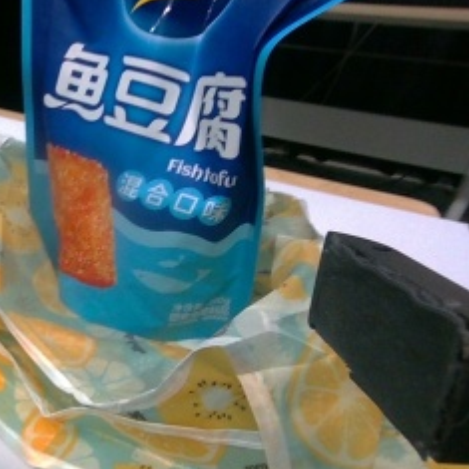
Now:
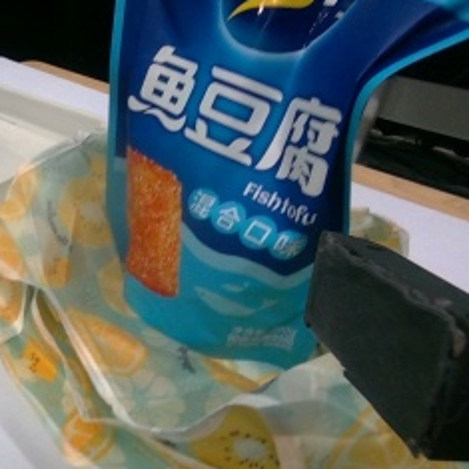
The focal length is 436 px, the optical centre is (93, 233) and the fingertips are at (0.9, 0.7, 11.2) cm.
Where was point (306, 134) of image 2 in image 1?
[217, 105]
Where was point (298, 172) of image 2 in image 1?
[214, 141]
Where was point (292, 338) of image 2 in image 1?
[227, 307]
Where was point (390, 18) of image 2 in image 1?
out of view
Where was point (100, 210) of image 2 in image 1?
[26, 214]
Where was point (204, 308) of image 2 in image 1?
[143, 290]
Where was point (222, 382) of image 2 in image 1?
[173, 356]
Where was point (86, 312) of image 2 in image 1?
[27, 315]
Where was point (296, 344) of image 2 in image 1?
[231, 311]
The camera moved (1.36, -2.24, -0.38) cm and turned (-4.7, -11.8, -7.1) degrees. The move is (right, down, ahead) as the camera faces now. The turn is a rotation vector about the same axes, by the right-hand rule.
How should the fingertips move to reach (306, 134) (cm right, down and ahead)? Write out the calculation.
In image 1: (217, 105)
Lens distortion: small
Without the rotation = (217, 105) rotated by (4.7, 11.8, 7.1) degrees = (347, 76)
Shift in y = 76 − 134 = -58 px
Pixels from centre = 76 − 233 = -157 px
Depth = (focal length × move down − pixels from centre × move ahead) ÷ shift = (436 × (-2.24) − (-157) × (-0.38)) ÷ (-58) = (-976.64 − 59.66) ÷ (-58) = -1036.3 ÷ (-58) = 17.9 cm
Right of the camera ≈ 8.9 cm
Down from the camera ≈ -4.1 cm
From the fingertips = (right, down, depth) − fingertips = (8.9, -4.1, 17.9) − (0.9, 0.7, 11.2) = (8.0, -4.8, 6.7) cm
Would the fingertips close on that exact spot? no
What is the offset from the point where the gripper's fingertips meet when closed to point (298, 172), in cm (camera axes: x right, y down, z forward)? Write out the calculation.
In image 1: (214, 141)
Lens distortion: small
Without the rotation = (214, 141) rotated by (4.7, 11.8, 7.1) degrees = (336, 116)
Shift in y = 116 − 172 = -56 px
Pixels from centre = 116 − 233 = -117 px
Depth = (focal length × move down − pixels from centre × move ahead) ÷ shift = (436 × (-2.24) − (-117) × (-0.38)) ÷ (-56) = (-976.64 − 44.46) ÷ (-56) = -1021.1 ÷ (-56) = 18.2 cm
Right of the camera = (x − centre x) × depth ÷ focal length = (298 − 93) × 18.2 ÷ 436 = 8.6 cm
Down from the camera = (y − centre y) × depth ÷ focal length = (172 − 233) × 18.2 ÷ 436 = -2.5 cm
From the fingertips = (right, down, depth) − fingertips = (8.6, -2.5, 18.2) − (0.9, 0.7, 11.2) = (7.7, -3.2, 7.0) cm
Would the fingertips close on that exact spot? no
